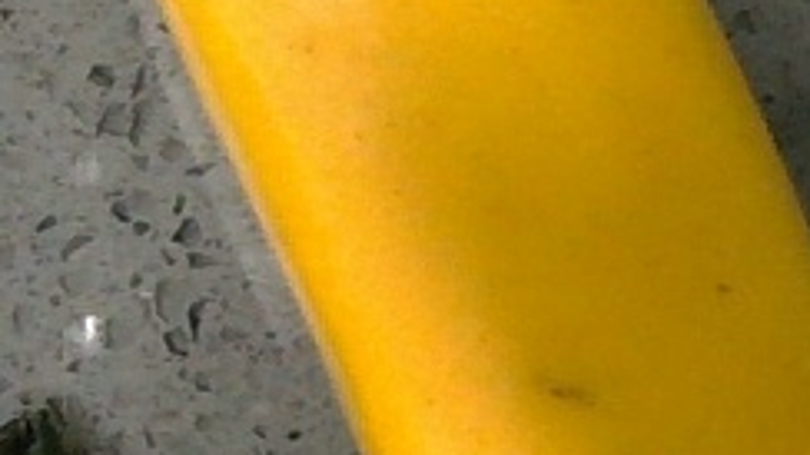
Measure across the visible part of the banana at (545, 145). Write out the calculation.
Actual size ≈ 3.2 cm
Edges: (274, 243), (743, 75)
Apparent size = √((743 - 274)² + (243 - 75)²) = 498 px
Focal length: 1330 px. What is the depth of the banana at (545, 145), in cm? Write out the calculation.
Depth = focal length · actual size / apparent size = 1330 · 3.2 / 498 = 8.5 cm
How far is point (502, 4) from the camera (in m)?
0.08
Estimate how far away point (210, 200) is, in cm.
10.9
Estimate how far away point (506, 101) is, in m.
0.08
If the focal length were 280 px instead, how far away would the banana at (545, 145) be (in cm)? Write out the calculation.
Depth = focal length · actual size / apparent size = 280 · 3.2 / 498 = 1.8 cm
